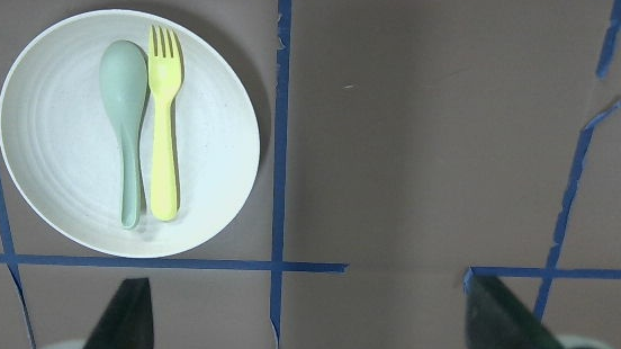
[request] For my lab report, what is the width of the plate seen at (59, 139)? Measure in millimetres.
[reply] Somewhere near 198 mm.
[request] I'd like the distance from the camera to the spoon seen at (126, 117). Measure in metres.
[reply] It's roughly 0.394 m from the lens.
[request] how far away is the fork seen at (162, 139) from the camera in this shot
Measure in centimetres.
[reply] Looks like 40.5 cm.
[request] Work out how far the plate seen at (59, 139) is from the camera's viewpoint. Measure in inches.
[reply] Estimated at 16.4 in.
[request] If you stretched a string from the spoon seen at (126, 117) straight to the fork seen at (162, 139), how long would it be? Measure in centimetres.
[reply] ~3.1 cm
